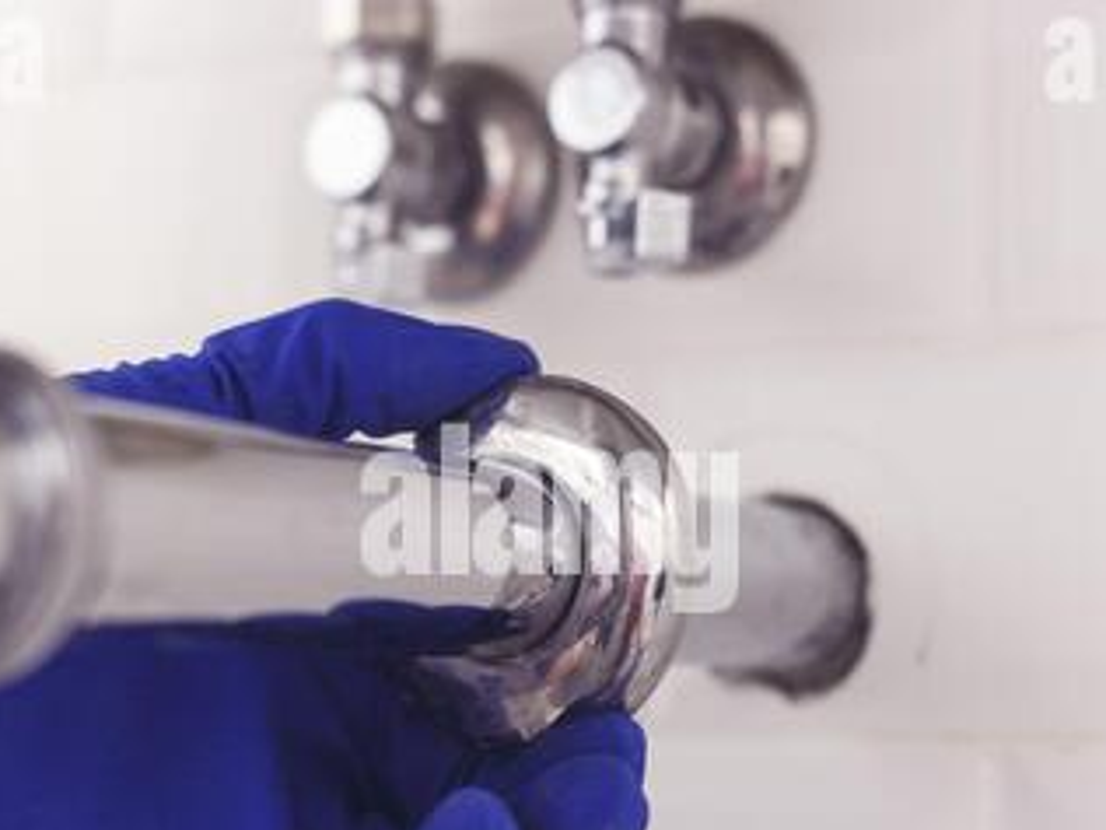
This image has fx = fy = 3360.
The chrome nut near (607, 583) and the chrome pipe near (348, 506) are 0.087 metres apart.
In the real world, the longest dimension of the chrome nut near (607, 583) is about 0.059 metres.
